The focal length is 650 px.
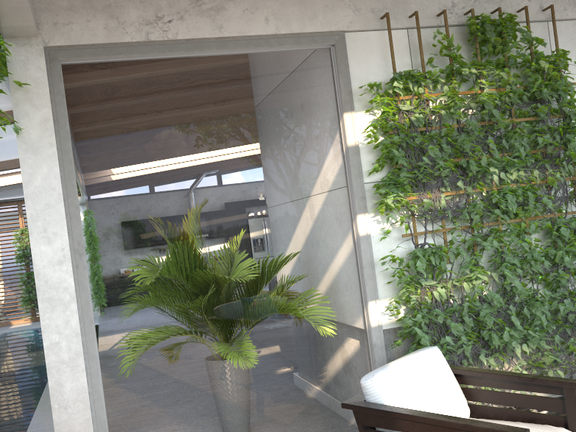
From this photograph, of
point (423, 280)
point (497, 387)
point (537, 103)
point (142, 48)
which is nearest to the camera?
point (497, 387)

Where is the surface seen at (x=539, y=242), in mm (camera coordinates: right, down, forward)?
(1707, 182, 4513)

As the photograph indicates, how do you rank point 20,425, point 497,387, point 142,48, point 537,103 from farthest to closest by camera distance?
point 20,425 → point 537,103 → point 142,48 → point 497,387

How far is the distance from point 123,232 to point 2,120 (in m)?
0.91

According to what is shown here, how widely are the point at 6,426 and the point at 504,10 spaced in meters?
5.63

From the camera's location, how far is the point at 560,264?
4356 mm

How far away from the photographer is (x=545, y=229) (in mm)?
4451

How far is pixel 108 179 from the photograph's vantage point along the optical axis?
3.76m

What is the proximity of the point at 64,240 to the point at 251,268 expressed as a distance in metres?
1.11

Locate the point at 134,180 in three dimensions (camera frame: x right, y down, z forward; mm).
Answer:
(-900, -207, 3801)

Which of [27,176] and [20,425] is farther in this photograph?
[20,425]

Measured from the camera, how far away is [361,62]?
4219 mm

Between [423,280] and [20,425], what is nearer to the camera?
[423,280]

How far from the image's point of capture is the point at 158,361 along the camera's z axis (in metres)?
3.78

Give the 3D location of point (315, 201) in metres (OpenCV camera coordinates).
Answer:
(0.17, -0.09, 4.10)

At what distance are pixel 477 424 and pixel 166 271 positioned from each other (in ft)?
6.53

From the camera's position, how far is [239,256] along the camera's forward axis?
13.0ft

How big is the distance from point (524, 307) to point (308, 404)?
60.4 inches

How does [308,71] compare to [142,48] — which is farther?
[308,71]

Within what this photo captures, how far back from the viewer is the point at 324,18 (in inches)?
163

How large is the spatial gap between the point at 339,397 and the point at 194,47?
7.62 ft

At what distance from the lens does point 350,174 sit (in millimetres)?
4150

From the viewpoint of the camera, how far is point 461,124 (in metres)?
4.23
